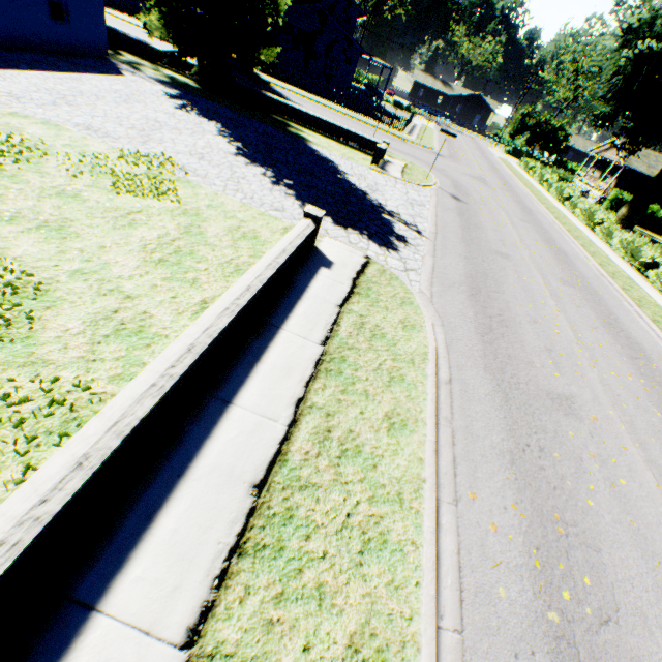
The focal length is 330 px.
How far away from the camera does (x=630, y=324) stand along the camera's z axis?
12.0 meters

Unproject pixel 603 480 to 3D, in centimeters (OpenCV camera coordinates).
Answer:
(464, 254, 563)

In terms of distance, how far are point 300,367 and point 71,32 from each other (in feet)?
68.3

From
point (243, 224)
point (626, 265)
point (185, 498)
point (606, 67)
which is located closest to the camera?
point (185, 498)

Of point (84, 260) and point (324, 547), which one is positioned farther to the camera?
point (84, 260)

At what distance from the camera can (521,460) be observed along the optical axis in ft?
17.7

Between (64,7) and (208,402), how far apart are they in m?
21.2

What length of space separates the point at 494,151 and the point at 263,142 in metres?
51.1

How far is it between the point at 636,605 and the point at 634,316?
12491mm

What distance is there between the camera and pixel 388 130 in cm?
2972

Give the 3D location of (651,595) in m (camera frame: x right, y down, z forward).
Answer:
(4.19, 3.46, 4.34)

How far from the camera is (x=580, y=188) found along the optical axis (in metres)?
43.0

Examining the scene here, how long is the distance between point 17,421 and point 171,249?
405 centimetres

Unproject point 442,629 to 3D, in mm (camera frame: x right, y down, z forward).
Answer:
(1128, 3027, 3357)

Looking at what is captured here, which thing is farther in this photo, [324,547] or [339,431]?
[339,431]

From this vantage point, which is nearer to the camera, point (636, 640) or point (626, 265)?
point (636, 640)

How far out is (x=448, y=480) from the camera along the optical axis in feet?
15.4

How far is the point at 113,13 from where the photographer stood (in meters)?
30.0

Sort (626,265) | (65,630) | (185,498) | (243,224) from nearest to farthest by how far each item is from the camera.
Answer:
(65,630) → (185,498) → (243,224) → (626,265)

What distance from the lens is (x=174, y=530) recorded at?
3.18 m

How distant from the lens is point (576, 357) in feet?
28.4

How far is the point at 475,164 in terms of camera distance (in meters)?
32.1

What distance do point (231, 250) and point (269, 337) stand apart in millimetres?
2837
